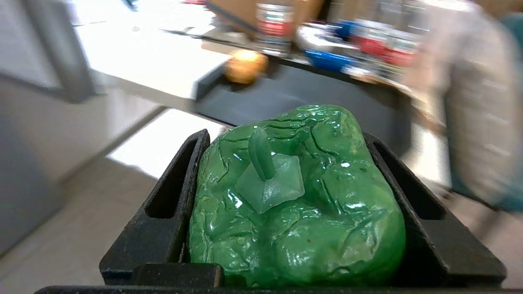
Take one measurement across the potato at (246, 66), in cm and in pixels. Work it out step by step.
Actual size ≈ 7.7 cm
Edges: (242, 84), (250, 50)
Size in the image = √((250 − 242)² + (84 − 50)²) = 35 px
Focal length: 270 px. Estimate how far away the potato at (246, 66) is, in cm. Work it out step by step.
Depth = focal length × actual size ÷ size in the image = 270 × 7.7 ÷ 35 = 59.4 cm
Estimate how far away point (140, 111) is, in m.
1.582
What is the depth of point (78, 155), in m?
1.308
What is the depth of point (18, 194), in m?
1.019
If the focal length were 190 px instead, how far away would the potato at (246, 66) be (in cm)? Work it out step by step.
Depth = focal length × actual size ÷ size in the image = 190 × 7.7 ÷ 35 = 41.8 cm
